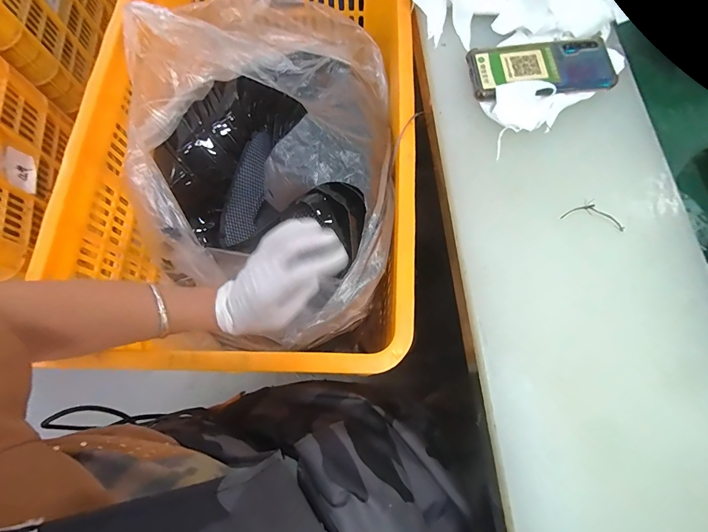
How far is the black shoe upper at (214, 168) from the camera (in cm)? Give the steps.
Edge pixels: (288, 95), (197, 237)
Real span across the line of sight ≈ 27.8 cm
Apparent span = √((288 - 197)² + (237 - 95)²) = 169 px
Focal length ≈ 350 px
Distance = focal length × real span / apparent span = 350 × 27.8 / 169 = 57.6 cm
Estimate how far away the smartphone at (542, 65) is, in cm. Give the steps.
Edge pixels: (470, 77), (611, 61)
Real span across the line of sight ≈ 16.8 cm
Apparent span = √((611 - 470)² + (77 - 61)²) = 142 px
Distance = focal length × real span / apparent span = 350 × 16.8 / 142 = 41.4 cm
